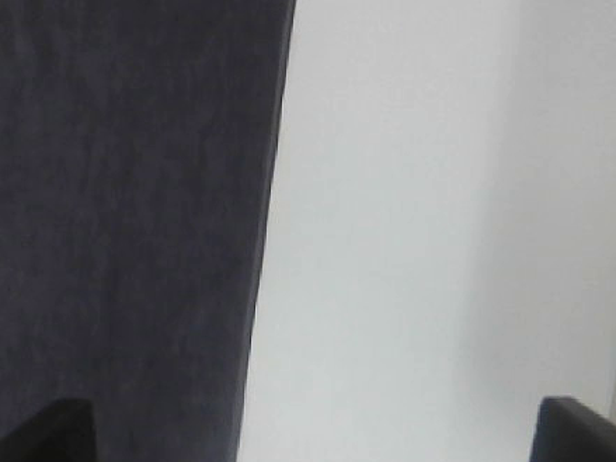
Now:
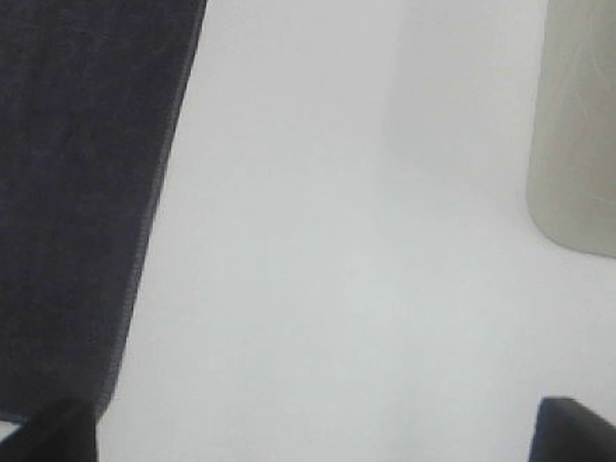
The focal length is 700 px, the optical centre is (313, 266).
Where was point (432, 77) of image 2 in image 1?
[515, 300]
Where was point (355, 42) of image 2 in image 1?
[436, 257]
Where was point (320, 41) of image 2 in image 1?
[401, 256]
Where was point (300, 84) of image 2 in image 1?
[382, 309]
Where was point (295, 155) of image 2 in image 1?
[378, 390]
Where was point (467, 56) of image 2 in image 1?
[553, 273]
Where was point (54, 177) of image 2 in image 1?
[160, 422]
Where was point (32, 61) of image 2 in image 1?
[129, 299]
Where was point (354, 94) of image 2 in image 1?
[435, 320]
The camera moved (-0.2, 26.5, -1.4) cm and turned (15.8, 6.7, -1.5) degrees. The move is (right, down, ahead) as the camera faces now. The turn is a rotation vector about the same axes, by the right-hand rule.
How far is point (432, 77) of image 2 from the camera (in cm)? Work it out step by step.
Same point in image 1: (515, 300)
Lens distortion: small
Without the rotation = (515, 300) rotated by (-15.8, -6.7, 1.5) degrees = (433, 502)
Disparity in y = 502 − 77 = 425 px
Pixels from centre = 502 − 266 = 236 px
Depth = (focal length × move down − pixels from centre × move ahead) ÷ disparity = (700 × 26.5 − 236 × (-1.4)) ÷ 425 = (18550 − (-330.4)) ÷ 425 = 18880.4 ÷ 425 = 44.4 cm
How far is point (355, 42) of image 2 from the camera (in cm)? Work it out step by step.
Same point in image 1: (436, 257)
Lens distortion: small
Without the rotation = (436, 257) rotated by (-15.8, -6.7, 1.5) degrees = (353, 456)
Disparity in y = 456 − 42 = 414 px
Pixels from centre = 456 − 266 = 190 px
Depth = (focal length × move down − pixels from centre × move ahead) ÷ disparity = (700 × 26.5 − 190 × (-1.4)) ÷ 414 = (18550 − (-266)) ÷ 414 = 18816 ÷ 414 = 45.4 cm
